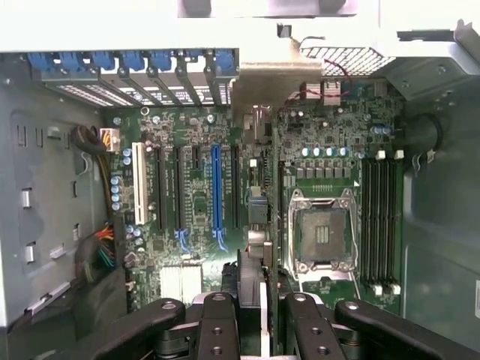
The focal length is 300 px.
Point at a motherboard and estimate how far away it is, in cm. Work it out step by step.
Position in the image: (317, 187)
Edge pixels: (112, 194), (400, 198)
Span in the image = sqrt((400 - 112)**2 + (198 - 194)**2) = 288 px
Real span ~ 31.5 cm
Distance = focal length * real span / span in the image = 300 * 31.5 / 288 = 32.8 cm
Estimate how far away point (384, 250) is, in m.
0.330
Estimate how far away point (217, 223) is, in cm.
32.0
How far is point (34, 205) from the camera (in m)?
0.209
